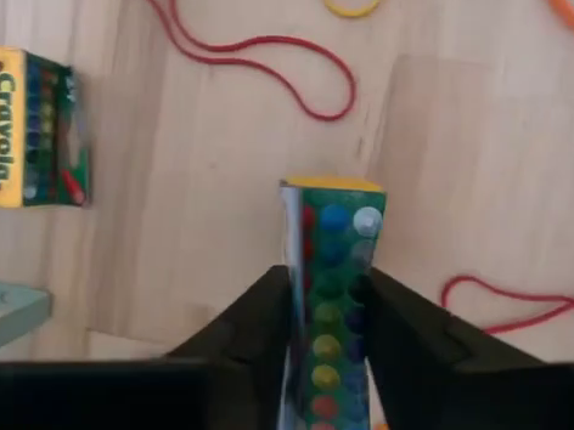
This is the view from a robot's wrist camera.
Report the depth value at the point at <167, 277>.
(a) 0.119 m
(b) 0.205 m
b
For this image, determine the depth of the point at <135, 17>.
(a) 0.304 m
(b) 0.081 m
(c) 0.196 m
(d) 0.126 m
c
Report the depth value at the point at <164, 272>.
(a) 0.478 m
(b) 0.205 m
(c) 0.732 m
(d) 0.313 m
b
Is the point at <408, 113> less than 0.4 m from the camera?
(a) Yes
(b) No
a
Estimate depth: the point at <512, 102>.
(a) 0.086 m
(b) 0.264 m
(c) 0.181 m
(d) 0.125 m
c
Let me know whether the point at <71, 119> is farther from the camera than 0.31 m.
(a) No
(b) Yes
a
Find the distance between the point at <540, 129> and the camera.
(a) 1.524 m
(b) 0.181 m
(c) 0.368 m
(d) 0.749 m
b
